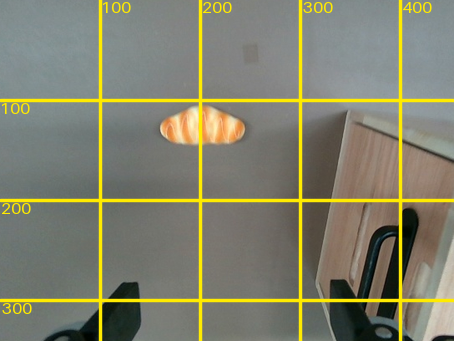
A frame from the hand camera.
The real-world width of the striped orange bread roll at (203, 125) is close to 6.3 centimetres.
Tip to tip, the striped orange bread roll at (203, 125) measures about 13.6 centimetres.
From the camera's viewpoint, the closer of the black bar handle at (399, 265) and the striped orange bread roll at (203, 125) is the black bar handle.
